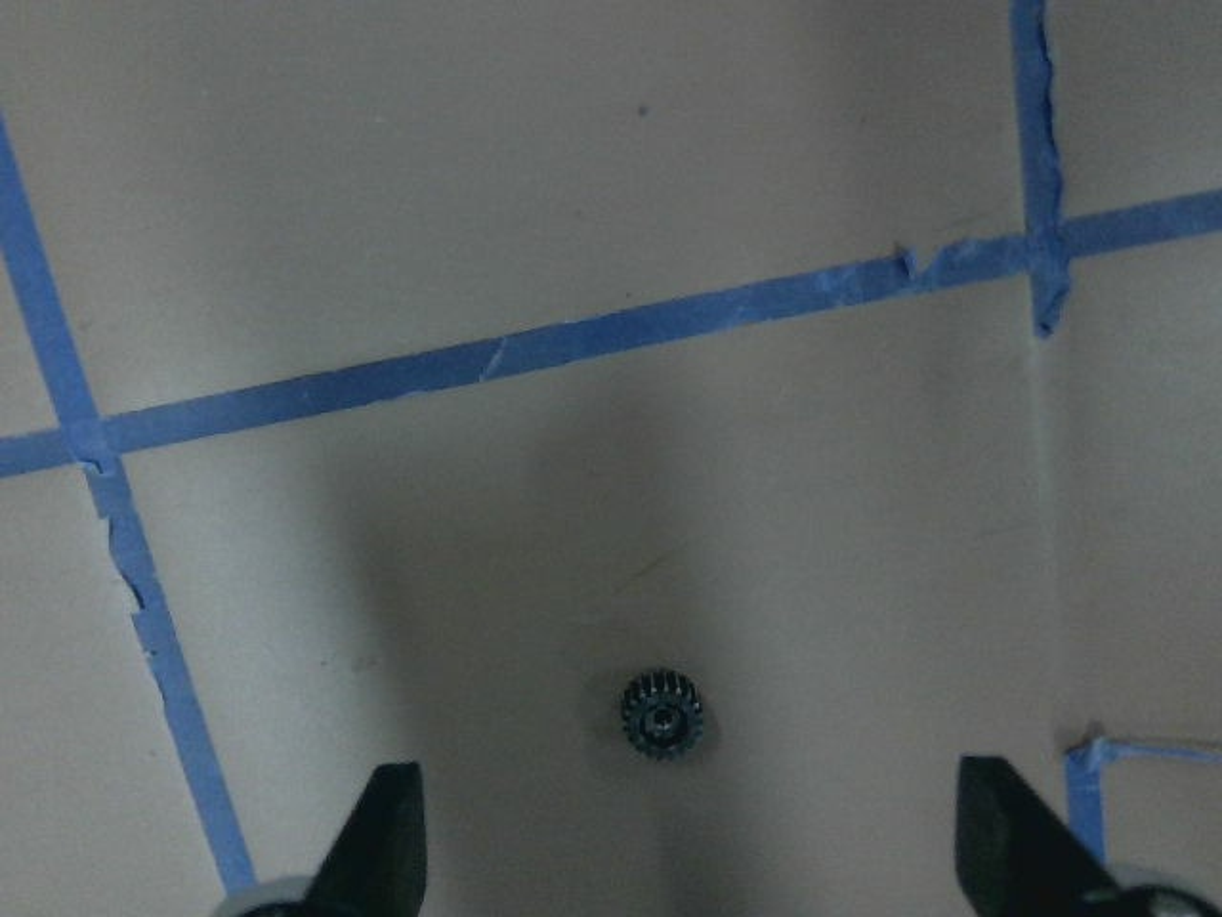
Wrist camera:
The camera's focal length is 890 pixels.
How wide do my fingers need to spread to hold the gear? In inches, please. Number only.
0.8
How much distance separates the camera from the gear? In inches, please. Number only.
9.5
